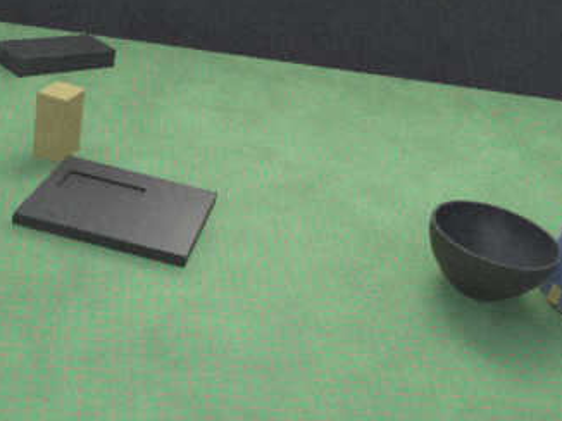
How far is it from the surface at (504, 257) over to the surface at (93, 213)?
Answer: roughly 12.7 inches
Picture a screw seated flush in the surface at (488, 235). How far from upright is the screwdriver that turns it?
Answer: roughly 62 deg
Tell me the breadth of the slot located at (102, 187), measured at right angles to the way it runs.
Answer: roughly 1.2 inches
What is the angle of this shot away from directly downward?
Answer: roughly 62 deg
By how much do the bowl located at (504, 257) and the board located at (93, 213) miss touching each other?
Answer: roughly 6.7 inches
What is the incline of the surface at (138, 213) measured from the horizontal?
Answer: roughly 2 deg
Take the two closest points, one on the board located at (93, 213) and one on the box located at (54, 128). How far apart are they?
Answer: roughly 0.2 inches
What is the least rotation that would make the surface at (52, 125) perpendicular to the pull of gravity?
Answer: roughly 90 deg
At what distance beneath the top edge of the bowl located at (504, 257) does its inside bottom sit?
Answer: roughly 1.9 inches
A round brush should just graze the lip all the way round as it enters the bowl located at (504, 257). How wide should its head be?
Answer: roughly 3.7 inches
